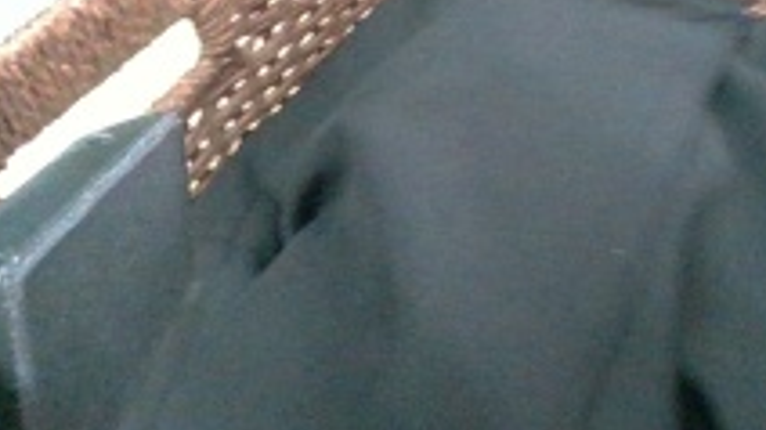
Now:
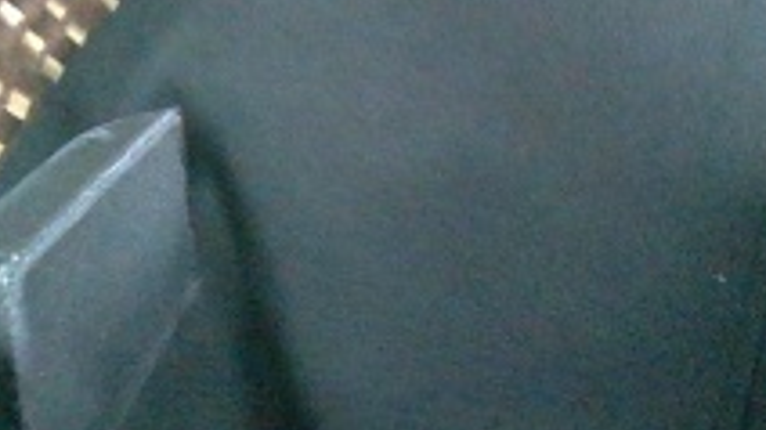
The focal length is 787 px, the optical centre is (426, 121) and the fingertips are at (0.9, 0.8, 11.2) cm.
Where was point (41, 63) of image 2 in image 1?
[231, 137]
